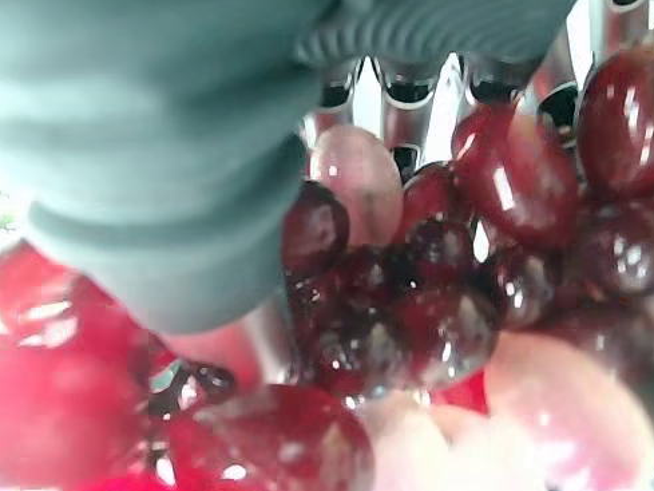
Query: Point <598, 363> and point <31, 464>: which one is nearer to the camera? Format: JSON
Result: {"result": "point <31, 464>"}
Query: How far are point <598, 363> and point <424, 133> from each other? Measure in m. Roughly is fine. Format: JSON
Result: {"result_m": 0.08}
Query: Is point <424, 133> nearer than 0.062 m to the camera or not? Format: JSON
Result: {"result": false}
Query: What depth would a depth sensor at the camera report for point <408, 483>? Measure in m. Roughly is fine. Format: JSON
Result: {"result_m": 0.08}
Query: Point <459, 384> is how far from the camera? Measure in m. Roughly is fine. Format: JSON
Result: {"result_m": 0.09}
